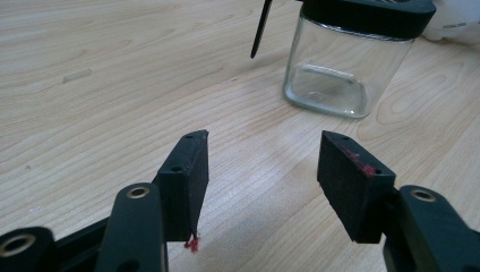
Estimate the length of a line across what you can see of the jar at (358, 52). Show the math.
True size: about 6.8 cm
Opposite edges: (295, 37), (399, 62)
Apparent size = sqrt((399 - 295)^2 + (62 - 37)^2) = 107 px
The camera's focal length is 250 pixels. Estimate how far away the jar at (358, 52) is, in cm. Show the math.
Distance from the camera = focal length * true size / apparent size = 250 * 6.8 / 107 = 15.9 cm
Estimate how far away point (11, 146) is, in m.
0.150
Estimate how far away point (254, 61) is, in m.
0.240
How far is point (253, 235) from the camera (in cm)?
12.5
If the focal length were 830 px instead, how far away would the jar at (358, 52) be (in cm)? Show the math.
Distance from the camera = focal length * true size / apparent size = 830 * 6.8 / 107 = 52.7 cm
